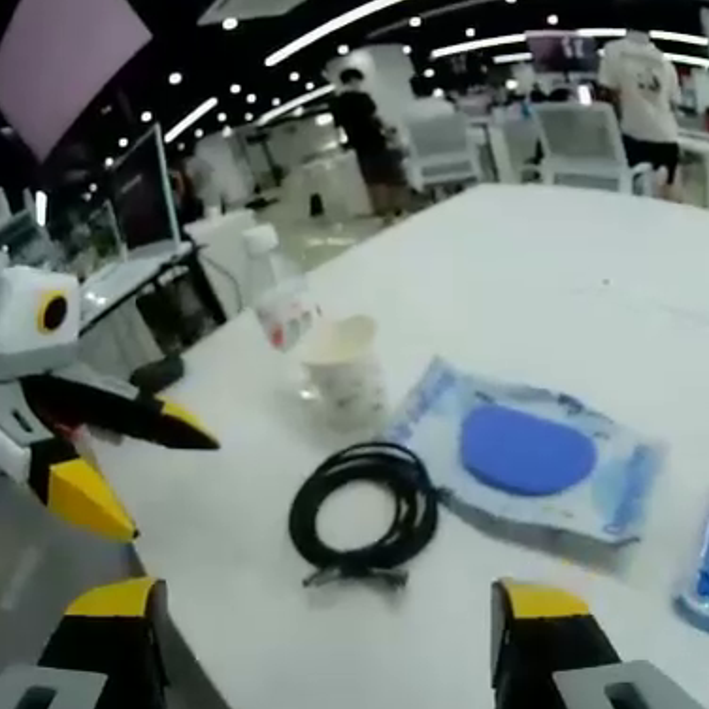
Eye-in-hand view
If I pad the canvas so the blue disc ends up centred, which side needs the extra padding, left or right? -> right
For the blue disc to have a larger x coordinate than the cup, which way must the x-axis increase across the image: right or left? -> right
